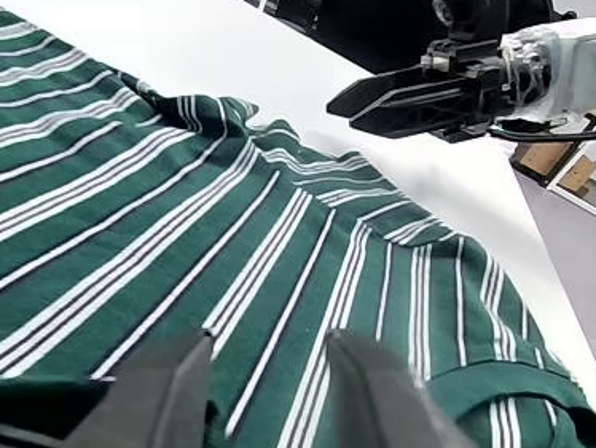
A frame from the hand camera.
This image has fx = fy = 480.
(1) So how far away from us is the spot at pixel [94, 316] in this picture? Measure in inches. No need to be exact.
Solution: 6 inches
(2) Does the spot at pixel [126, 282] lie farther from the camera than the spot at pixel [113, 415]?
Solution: yes
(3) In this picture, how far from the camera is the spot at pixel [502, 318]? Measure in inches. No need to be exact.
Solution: 11 inches
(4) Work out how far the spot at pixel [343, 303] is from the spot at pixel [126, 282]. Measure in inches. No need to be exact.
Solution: 4 inches
